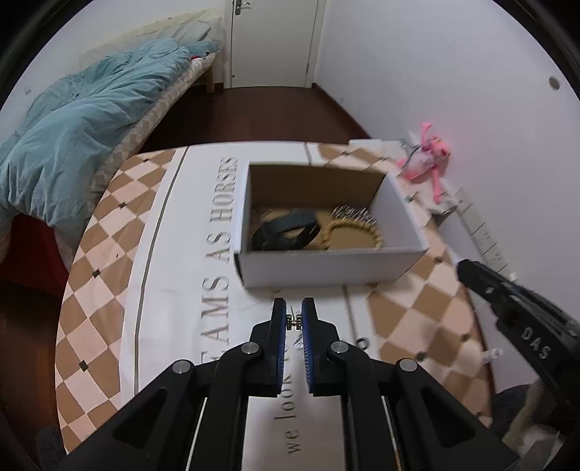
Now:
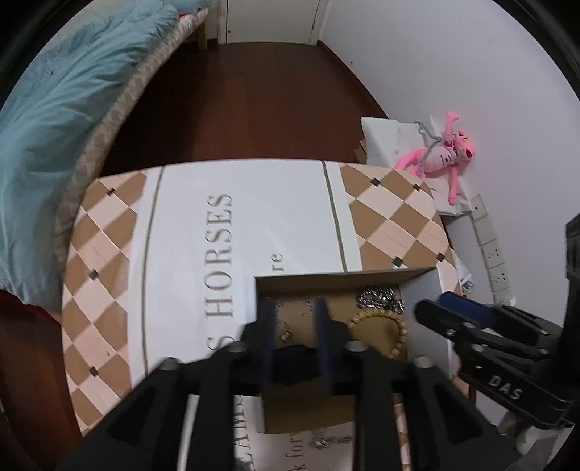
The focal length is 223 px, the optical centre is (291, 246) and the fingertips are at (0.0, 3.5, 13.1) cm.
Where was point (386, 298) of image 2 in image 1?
[358, 214]
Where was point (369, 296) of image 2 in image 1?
[343, 212]
